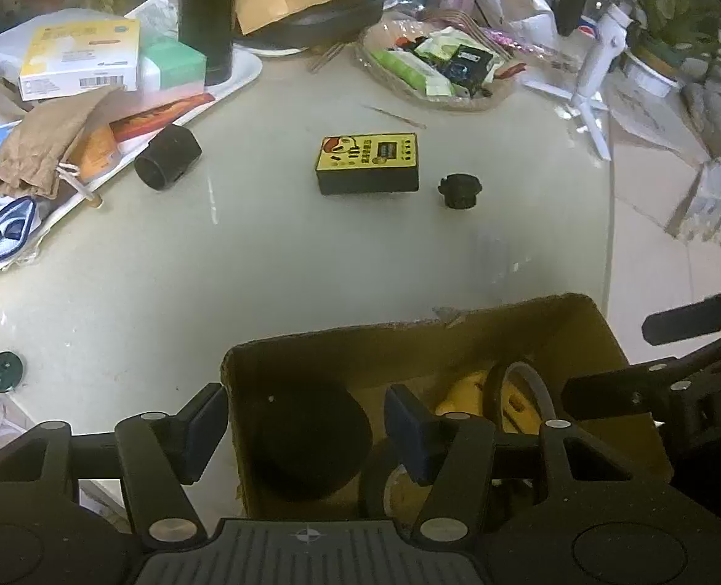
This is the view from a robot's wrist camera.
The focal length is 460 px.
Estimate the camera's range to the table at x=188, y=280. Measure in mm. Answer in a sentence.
Seen from the camera, the table at x=188, y=280 lies at a depth of 319 millimetres.

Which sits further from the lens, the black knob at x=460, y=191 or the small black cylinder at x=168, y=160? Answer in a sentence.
Between the black knob at x=460, y=191 and the small black cylinder at x=168, y=160, the one that lies farther from the camera is the black knob.

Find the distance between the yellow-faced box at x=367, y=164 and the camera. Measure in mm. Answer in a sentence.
The camera's distance to the yellow-faced box at x=367, y=164 comes out to 372 millimetres.

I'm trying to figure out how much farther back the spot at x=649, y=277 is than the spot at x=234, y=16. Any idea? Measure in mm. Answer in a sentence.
Compared with the spot at x=234, y=16, the spot at x=649, y=277 is farther from the lens by 722 millimetres.

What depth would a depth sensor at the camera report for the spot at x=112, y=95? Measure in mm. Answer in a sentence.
Judging by eye, the spot at x=112, y=95 is 354 millimetres from the camera.

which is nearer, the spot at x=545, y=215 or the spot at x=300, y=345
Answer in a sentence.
From the camera's viewpoint, the closer of the spot at x=545, y=215 and the spot at x=300, y=345 is the spot at x=300, y=345.

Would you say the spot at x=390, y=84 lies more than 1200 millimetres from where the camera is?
No

